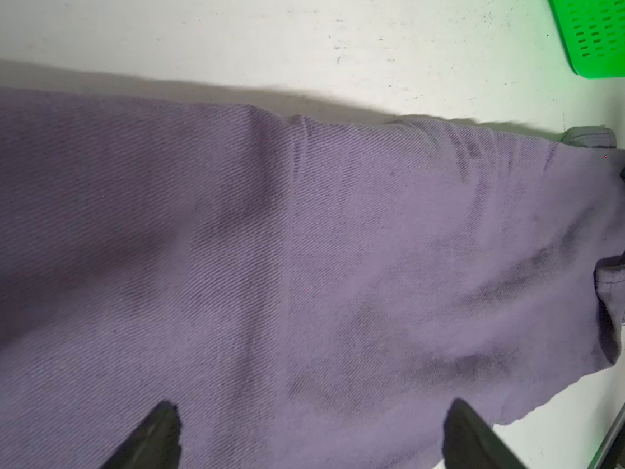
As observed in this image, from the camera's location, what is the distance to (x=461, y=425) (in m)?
0.09

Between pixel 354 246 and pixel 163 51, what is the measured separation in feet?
0.39

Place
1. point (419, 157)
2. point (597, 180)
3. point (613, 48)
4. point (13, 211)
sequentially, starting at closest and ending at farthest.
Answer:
point (13, 211)
point (419, 157)
point (613, 48)
point (597, 180)

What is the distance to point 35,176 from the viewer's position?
106 mm

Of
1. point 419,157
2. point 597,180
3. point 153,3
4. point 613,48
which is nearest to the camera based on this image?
point 153,3

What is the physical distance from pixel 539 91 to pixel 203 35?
327 millimetres

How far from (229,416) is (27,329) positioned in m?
0.08

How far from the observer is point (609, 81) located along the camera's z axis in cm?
46.3

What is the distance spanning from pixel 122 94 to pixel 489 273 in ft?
0.82

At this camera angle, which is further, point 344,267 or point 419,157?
point 419,157

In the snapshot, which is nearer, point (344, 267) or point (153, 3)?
point (153, 3)

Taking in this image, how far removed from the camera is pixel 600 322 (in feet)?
1.35

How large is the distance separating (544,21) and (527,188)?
0.581ft

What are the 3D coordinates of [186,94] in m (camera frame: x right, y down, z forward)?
(-0.054, -0.056, 0.156)

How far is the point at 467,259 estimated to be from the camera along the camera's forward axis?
254 millimetres

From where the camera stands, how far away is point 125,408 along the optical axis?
0.453 ft

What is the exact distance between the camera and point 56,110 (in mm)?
108

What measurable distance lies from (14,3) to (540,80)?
1.306ft

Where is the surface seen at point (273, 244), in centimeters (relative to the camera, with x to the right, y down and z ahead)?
(-1.6, 0.3, 15.5)

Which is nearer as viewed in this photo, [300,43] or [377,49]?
[300,43]

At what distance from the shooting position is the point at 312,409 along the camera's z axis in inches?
6.88

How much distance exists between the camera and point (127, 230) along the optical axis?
0.13m

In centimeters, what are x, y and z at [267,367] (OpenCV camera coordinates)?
(-1.8, 5.0, 15.8)
